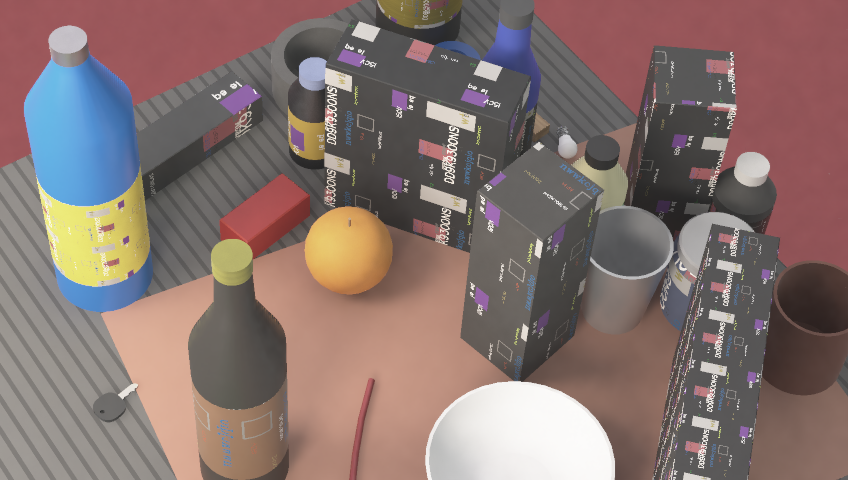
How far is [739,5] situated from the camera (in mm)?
2912

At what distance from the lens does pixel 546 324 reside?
155.4 cm

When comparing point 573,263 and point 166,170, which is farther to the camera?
point 166,170

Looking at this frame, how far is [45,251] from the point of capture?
5.452ft

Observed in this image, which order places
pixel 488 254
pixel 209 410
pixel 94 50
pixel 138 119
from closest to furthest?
pixel 209 410 < pixel 488 254 < pixel 138 119 < pixel 94 50

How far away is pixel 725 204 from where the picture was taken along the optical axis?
162.4 cm

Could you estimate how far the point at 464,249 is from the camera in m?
1.682

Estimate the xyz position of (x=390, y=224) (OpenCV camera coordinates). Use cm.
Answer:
(-3.2, -1.5, 169.6)

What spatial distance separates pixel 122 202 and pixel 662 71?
0.481 meters

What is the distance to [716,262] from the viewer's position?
143.7 centimetres

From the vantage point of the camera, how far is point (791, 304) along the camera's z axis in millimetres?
1627

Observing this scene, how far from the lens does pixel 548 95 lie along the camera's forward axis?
1809mm

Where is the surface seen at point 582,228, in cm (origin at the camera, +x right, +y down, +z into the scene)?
(13.1, -0.9, 147.8)

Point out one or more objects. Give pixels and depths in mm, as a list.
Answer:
- cup [624,254]: 1635 mm
- box [196,131]: 1709 mm

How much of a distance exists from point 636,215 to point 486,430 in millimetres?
236

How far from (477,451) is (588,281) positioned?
181mm

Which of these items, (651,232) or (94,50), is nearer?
(651,232)

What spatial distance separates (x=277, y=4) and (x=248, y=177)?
1182mm
